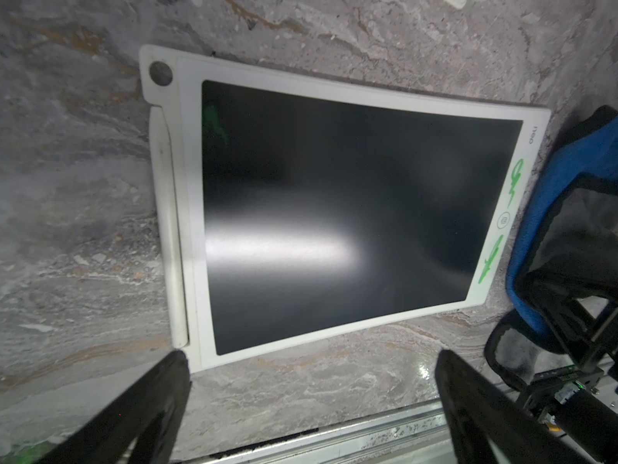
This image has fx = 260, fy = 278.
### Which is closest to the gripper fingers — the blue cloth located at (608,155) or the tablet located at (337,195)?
the tablet

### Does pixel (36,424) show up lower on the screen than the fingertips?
yes

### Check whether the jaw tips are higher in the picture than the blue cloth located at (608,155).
no

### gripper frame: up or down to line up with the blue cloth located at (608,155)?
up

